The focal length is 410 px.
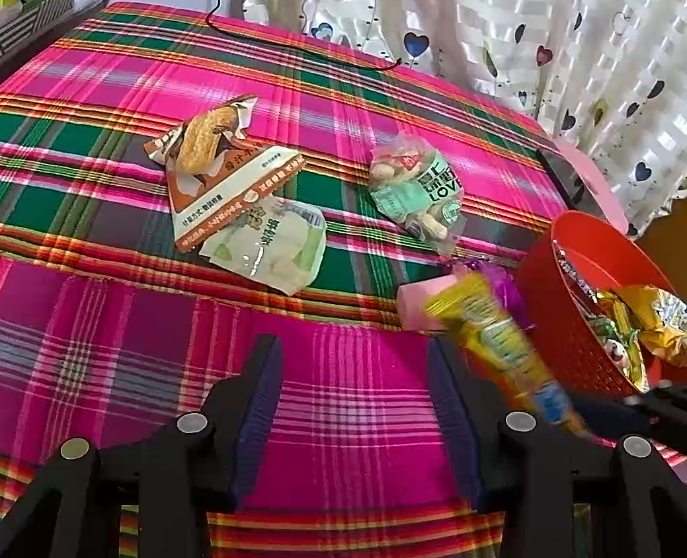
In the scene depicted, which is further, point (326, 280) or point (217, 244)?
point (326, 280)

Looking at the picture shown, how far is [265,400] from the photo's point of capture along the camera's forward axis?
0.330 feet

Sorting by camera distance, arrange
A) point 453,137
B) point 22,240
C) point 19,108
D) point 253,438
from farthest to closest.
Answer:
point 453,137
point 19,108
point 22,240
point 253,438

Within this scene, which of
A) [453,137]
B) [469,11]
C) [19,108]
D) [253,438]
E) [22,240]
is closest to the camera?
[253,438]

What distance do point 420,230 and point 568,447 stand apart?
9.34 inches

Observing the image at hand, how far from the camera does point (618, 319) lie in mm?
298

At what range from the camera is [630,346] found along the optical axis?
0.857 feet

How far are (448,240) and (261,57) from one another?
32.2 centimetres

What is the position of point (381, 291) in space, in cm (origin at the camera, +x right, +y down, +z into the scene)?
(2.5, 0.8, 26.1)

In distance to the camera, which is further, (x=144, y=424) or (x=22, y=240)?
(x=22, y=240)

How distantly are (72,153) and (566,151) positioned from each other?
2.872 feet

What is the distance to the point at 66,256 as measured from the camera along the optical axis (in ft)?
0.624

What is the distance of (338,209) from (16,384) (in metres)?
0.242

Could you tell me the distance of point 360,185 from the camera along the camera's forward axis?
1.067 feet

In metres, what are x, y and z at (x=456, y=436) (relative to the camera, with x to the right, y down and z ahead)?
(0.026, 0.037, 0.087)

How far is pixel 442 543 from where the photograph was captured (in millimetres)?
169

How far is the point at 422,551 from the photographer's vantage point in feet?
0.537

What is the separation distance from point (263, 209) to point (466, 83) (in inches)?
22.66

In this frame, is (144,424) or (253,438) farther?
(144,424)

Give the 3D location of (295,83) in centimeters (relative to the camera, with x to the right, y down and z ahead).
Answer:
(-5.4, -21.3, 40.7)

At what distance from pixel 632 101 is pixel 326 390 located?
2.996 ft

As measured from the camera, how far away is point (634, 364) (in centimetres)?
25.5

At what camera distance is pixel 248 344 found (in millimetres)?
206
